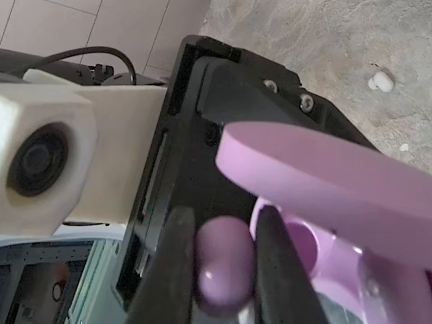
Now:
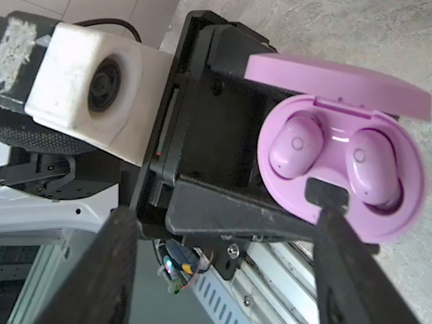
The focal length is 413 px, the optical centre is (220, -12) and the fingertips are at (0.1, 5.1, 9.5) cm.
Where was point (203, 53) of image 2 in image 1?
[194, 92]
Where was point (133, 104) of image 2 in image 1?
[87, 176]
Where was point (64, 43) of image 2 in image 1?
out of view
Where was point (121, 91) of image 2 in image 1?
[68, 163]
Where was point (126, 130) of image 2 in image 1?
[83, 204]
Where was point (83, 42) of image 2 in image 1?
[0, 115]
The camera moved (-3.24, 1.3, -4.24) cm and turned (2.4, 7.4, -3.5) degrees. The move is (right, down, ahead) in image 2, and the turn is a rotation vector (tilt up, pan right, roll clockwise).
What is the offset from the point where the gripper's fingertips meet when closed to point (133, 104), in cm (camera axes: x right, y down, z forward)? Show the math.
Same point in image 1: (87, 176)
Lens distortion: small
Corrected for the turn = (87, 176) rotated by (-2.4, -7.4, 3.5) degrees = (9, 198)
Disparity in x = 9 - 133 = -124 px
Pixels from centre = 9 - 220 = -211 px
Depth = (focal length * move right - pixels from centre * move ahead) / disparity = (413 * (-3.24) - (-211) * (-4.24)) / (-124) = (-1338.12 - 894.64) / (-124) = -2232.76 / (-124) = 18.0 cm
Right of the camera: about -3.8 cm
Down from the camera: about 4.7 cm
Offset = (right, down, depth) - fingertips = (-3.8, 4.7, 18.0) - (0.1, 5.1, 9.5) = (-3.9, -0.4, 8.5) cm
Between the fingers? no
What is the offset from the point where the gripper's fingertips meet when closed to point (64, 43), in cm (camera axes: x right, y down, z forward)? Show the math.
Same point in image 1: out of view, so can't triangulate
Depth: about 16.1 cm
Right of the camera = (x - centre x) * depth / focal length = (64 - 220) * 16.1 / 413 = -6.1 cm
Down from the camera = (y - centre y) * depth / focal length = (43 - (-12)) * 16.1 / 413 = 2.1 cm
Offset = (right, down, depth) - fingertips = (-6.1, 2.1, 16.1) - (0.1, 5.1, 9.5) = (-6.2, -3.0, 6.6) cm
Between the fingers? no
